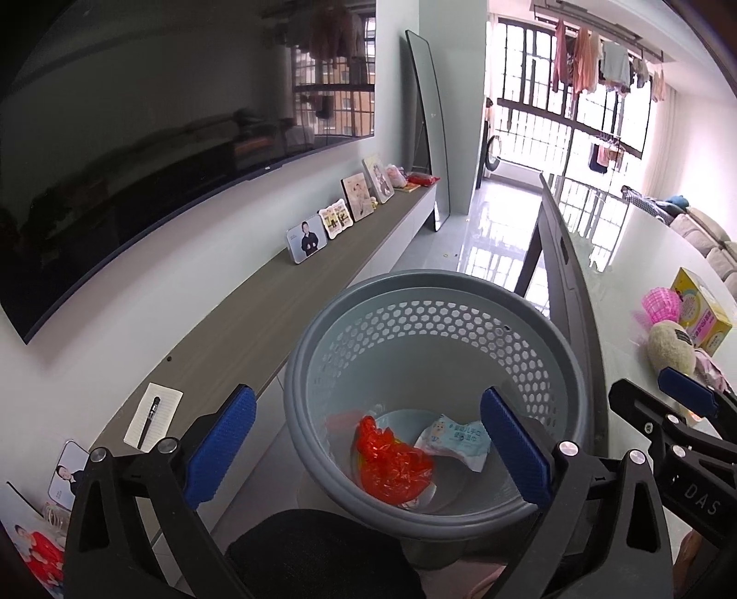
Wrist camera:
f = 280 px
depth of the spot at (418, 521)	13 centimetres
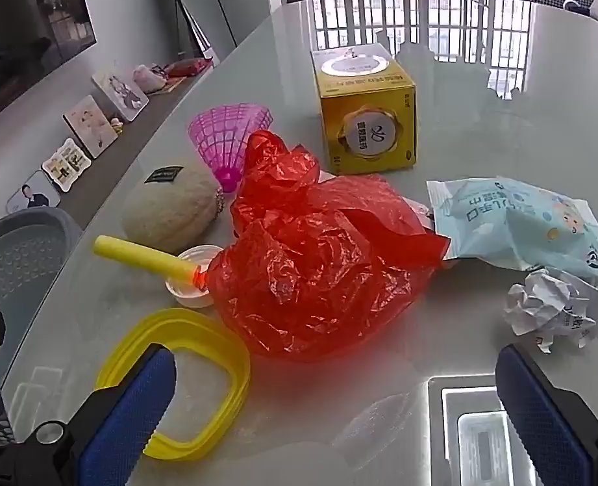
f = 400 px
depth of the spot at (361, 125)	26 centimetres
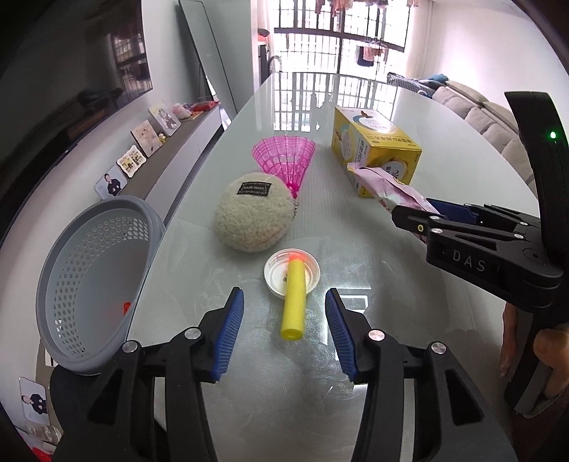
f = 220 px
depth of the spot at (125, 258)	33 centimetres
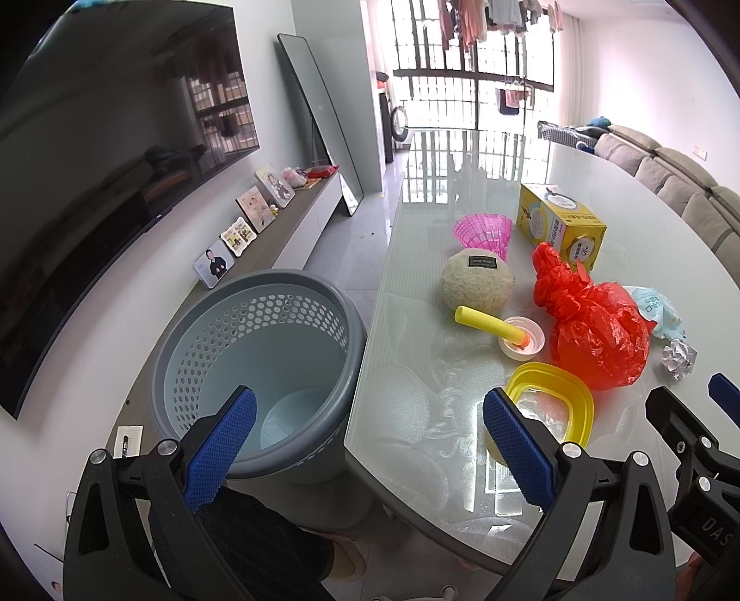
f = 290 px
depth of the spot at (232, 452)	8 centimetres
